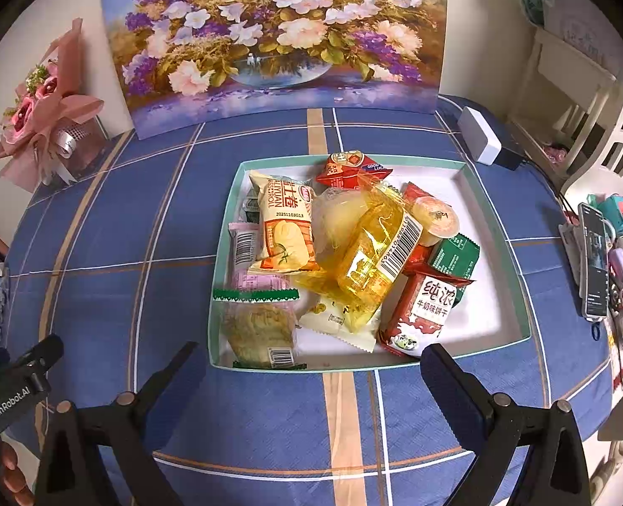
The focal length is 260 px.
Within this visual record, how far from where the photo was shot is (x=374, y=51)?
31.9cm

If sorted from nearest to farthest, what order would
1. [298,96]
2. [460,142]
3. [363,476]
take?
[363,476] → [460,142] → [298,96]

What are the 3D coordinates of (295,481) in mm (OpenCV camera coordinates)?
(-13, 187, 149)

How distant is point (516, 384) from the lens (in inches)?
6.75

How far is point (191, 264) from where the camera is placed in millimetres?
259

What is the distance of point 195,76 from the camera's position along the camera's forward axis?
13.30 inches

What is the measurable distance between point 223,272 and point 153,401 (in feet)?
0.577

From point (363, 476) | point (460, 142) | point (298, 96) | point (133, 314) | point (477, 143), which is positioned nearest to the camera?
point (363, 476)

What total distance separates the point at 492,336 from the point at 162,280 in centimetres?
35.4

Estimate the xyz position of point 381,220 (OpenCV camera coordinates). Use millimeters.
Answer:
(48, -22, 170)

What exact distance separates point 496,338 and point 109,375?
41.4 centimetres

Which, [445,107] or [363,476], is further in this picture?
[445,107]

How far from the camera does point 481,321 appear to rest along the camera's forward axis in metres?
0.209

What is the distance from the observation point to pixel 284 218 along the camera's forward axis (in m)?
0.193

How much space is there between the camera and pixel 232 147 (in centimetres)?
35.9

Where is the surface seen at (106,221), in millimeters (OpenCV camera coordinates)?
(-320, -55, 306)

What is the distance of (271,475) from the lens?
15.2 cm

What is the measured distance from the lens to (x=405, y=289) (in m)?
0.193

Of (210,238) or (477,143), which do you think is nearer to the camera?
(210,238)

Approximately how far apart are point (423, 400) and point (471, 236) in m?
0.190

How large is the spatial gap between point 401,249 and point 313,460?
18.3 cm

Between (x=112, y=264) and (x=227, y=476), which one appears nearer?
(x=227, y=476)

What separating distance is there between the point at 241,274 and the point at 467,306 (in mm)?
216
